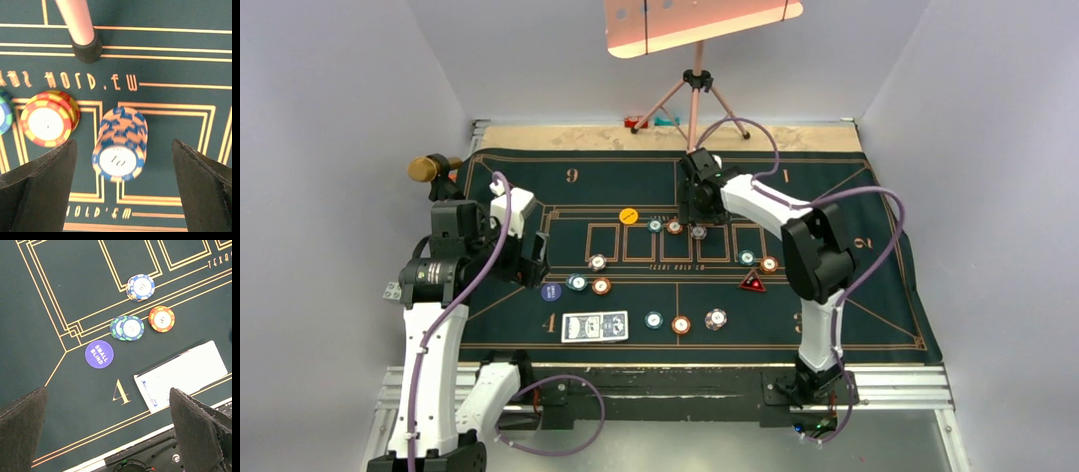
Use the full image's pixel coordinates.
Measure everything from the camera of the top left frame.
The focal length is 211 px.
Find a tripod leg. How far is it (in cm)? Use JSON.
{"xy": [81, 29], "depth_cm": 11.2}
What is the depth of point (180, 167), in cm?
12.9
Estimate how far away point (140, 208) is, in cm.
21.6
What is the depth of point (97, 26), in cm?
14.7
